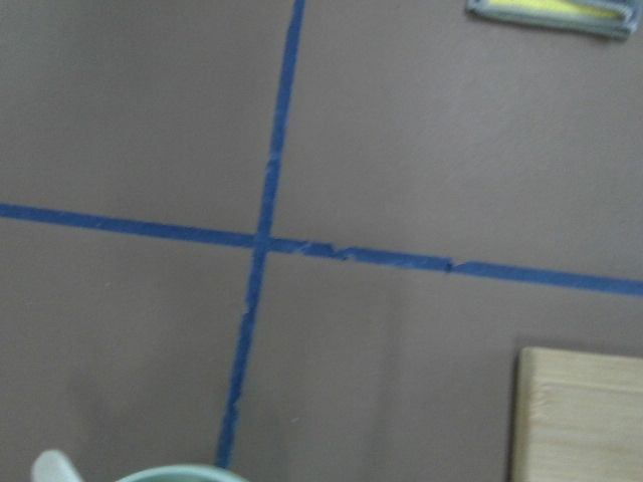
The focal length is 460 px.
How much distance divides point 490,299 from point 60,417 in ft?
0.945

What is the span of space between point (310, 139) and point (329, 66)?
2.25 inches

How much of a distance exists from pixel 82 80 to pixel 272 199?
0.558 ft

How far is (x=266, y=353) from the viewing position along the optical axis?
0.301 m

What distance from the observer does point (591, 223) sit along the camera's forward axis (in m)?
0.310

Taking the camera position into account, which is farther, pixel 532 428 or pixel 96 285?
pixel 96 285

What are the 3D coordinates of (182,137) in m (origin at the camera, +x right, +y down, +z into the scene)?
(-0.100, -0.073, 0.331)

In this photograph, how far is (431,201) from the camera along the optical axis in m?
0.316

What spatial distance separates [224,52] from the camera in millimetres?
343

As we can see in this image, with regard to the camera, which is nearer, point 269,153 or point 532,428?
point 532,428

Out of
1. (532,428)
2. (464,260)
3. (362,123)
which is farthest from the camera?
(362,123)

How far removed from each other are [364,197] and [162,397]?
186mm

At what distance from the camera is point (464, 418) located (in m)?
0.290

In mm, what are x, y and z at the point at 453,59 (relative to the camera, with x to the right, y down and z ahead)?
(94, -130, 335)

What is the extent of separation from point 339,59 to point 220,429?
26.6 centimetres

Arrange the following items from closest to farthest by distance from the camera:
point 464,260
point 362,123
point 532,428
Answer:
point 532,428 → point 464,260 → point 362,123

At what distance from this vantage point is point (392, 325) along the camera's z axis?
11.90 inches

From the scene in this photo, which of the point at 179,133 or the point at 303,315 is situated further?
the point at 179,133

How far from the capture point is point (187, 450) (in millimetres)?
292

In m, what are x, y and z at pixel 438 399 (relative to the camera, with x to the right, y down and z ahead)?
(0.073, 0.101, 0.293)

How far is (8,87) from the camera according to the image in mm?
344

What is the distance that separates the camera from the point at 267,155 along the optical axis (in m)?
0.327

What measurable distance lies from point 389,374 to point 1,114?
0.333 metres
